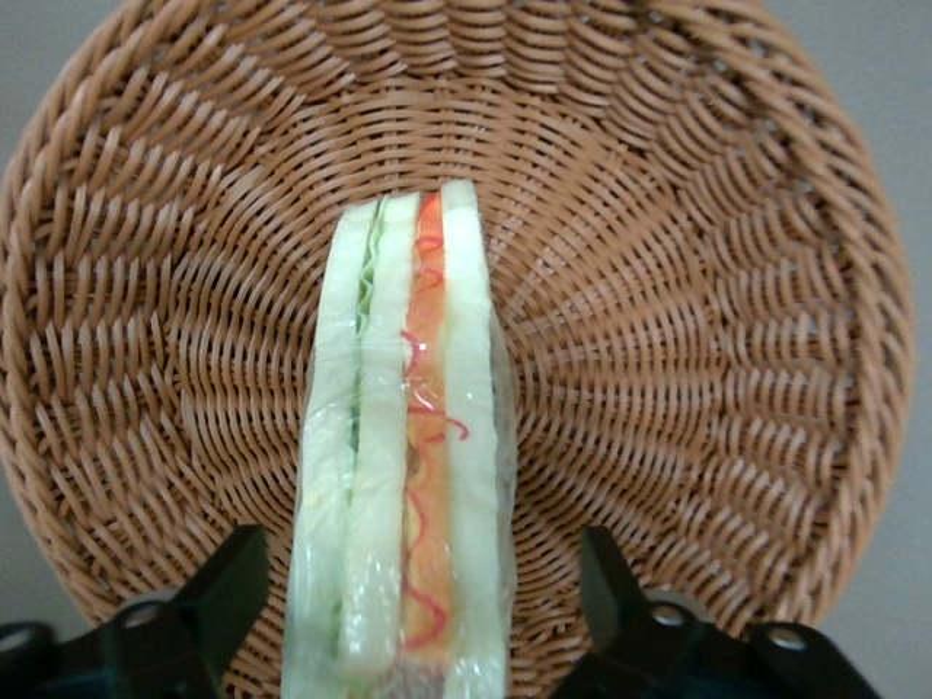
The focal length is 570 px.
- Where should a text box go to avoid covering the basket at column 698, row 291, right or left?
(A) right
(B) left
- (B) left
- From the viewpoint of someone looking out from the camera, is the basket at column 698, row 291 on their left or right?
(A) right
(B) left
- (A) right
